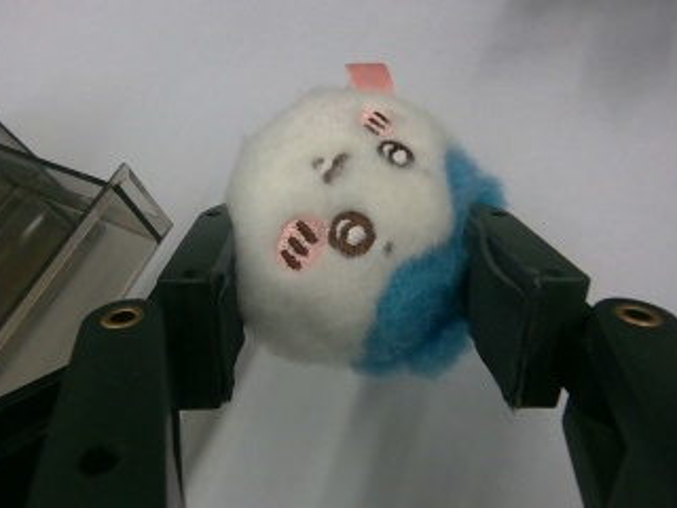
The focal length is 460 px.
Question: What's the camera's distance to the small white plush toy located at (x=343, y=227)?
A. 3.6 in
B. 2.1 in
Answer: A

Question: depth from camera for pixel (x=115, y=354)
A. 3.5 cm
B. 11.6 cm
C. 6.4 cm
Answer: C

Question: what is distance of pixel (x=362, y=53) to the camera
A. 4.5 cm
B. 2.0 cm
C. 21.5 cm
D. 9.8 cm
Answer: C

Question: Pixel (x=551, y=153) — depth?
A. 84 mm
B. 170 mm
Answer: B

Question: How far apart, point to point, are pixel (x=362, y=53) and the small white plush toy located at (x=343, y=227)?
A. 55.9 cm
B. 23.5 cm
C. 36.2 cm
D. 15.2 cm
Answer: D

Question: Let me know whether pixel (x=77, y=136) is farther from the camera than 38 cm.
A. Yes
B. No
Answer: B

